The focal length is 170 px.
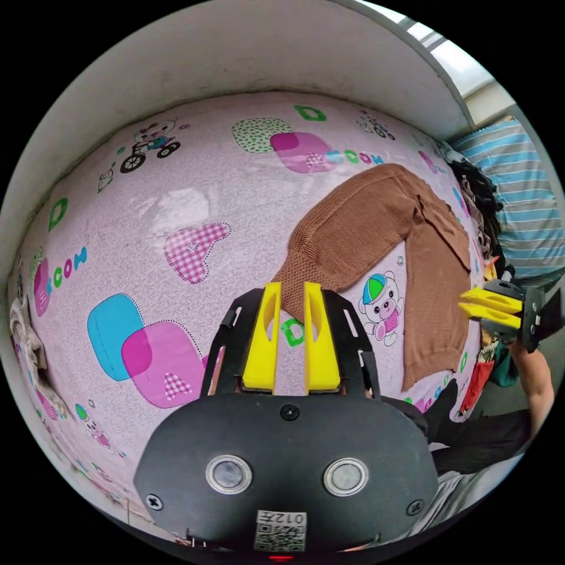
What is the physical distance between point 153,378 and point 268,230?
0.999 ft

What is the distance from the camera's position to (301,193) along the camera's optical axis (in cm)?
26.0

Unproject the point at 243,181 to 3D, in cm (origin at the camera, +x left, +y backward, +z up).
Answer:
(6.8, -23.9, 17.8)

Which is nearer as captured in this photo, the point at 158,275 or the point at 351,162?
the point at 158,275

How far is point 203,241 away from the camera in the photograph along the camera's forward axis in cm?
22.2

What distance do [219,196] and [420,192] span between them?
556mm

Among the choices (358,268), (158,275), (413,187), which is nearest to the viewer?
(158,275)

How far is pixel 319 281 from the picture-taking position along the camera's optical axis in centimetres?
25.5

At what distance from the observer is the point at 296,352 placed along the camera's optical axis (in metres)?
0.25

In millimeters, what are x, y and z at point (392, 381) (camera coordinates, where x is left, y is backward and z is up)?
(-241, -290, -209)

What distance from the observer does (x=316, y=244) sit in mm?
257

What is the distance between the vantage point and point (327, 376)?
64mm

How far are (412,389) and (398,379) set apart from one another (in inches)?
3.57

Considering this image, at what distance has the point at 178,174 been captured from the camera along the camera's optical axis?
0.21m

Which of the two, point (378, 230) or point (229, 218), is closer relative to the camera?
point (229, 218)

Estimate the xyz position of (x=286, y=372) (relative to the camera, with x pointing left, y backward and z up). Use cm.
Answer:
(-0.3, -24.3, -13.3)

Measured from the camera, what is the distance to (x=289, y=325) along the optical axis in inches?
9.82

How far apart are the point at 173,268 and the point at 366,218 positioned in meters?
0.35

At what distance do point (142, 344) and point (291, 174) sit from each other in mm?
381

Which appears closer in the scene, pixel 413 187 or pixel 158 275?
pixel 158 275

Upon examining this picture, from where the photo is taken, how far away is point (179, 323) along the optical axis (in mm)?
210

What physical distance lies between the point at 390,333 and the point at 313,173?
1.154 feet

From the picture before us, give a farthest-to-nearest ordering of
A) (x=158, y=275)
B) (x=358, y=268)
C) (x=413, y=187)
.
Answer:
(x=413, y=187)
(x=358, y=268)
(x=158, y=275)
